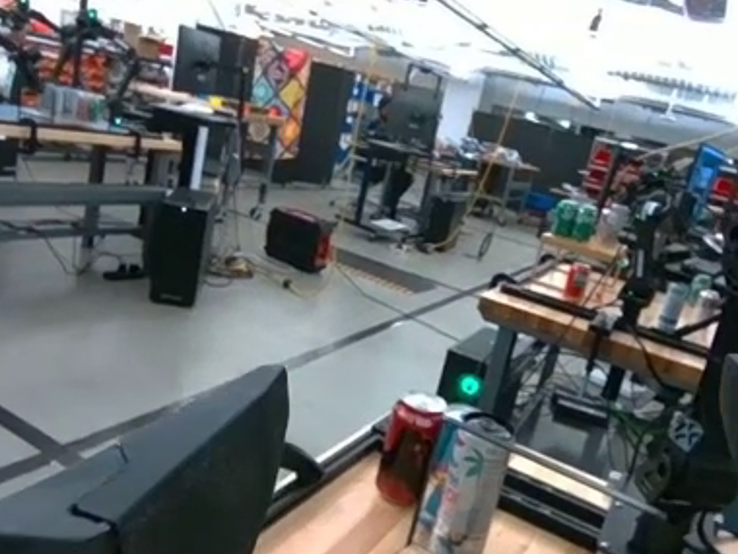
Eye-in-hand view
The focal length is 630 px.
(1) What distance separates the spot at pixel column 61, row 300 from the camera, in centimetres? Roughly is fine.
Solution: 341 cm.
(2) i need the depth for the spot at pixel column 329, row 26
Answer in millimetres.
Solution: 5740 mm.
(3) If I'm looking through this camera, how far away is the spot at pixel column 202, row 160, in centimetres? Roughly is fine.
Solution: 400 cm.
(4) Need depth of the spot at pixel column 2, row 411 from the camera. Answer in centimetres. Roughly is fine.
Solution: 232 cm.
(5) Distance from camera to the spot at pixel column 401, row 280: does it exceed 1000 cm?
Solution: No.
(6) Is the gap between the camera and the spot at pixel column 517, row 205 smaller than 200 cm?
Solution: No.
